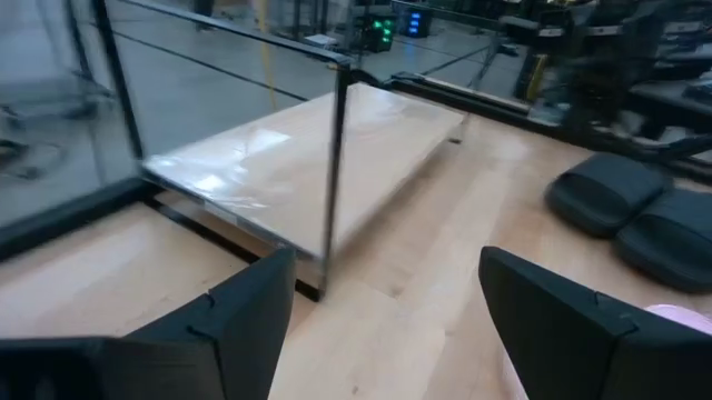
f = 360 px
the black slide near [602, 192] distance from lens ... 41 cm.
the black slide near [602, 192] measured width ... 9 cm.
